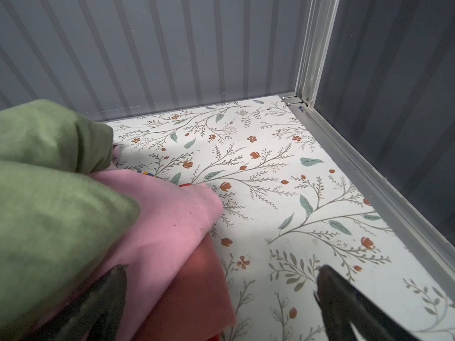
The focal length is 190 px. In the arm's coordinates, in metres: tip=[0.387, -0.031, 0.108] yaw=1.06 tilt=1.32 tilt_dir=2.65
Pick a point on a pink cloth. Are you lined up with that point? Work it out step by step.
Pink cloth: at (180, 213)
Going straight down, the gripper lands at: (227, 326)
Error right in the picture ≈ -0.030 m
Error up in the picture ≈ 0.046 m
Picture right, in the arm's axes = (cos(yaw), sin(yaw)) = (cos(1.06), sin(1.06)) = (0.489, 0.872)
Picture up, in the arm's axes = (-sin(yaw), cos(yaw)) = (-0.872, 0.489)
Move = error right × picture right + error up × picture up = -0.030 × (0.489, 0.872) + 0.046 × (-0.872, 0.489) = (-0.055, -0.004) m
New position = tip + move = (0.387, -0.031) + (-0.055, -0.004) = (0.332, -0.035) m
Length of the move = √((-0.055)² + (-0.004)²) = 0.055 m
Lined up (within 0.02 m)? 0.055 ≥ 0.02, so no
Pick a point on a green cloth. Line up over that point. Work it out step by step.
Green cloth: at (42, 218)
Going straight down, the gripper lands at: (227, 326)
Error right in the picture ≈ -0.065 m
Error up in the picture ≈ 0.006 m
Picture right, in the arm's axes = (cos(yaw), sin(yaw)) = (cos(1.06), sin(1.06)) = (0.489, 0.872)
Picture up, in the arm's axes = (-sin(yaw), cos(yaw)) = (-0.872, 0.489)
Move = error right × picture right + error up × picture up = -0.065 × (0.489, 0.872) + 0.006 × (-0.872, 0.489) = (-0.037, -0.054) m
New position = tip + move = (0.387, -0.031) + (-0.037, -0.054) = (0.350, -0.085) m
Length of the move = √((-0.037)² + (-0.054)²) = 0.065 m
Lined up before the move (within 0.02 m)? 0.065 ≥ 0.02, so no
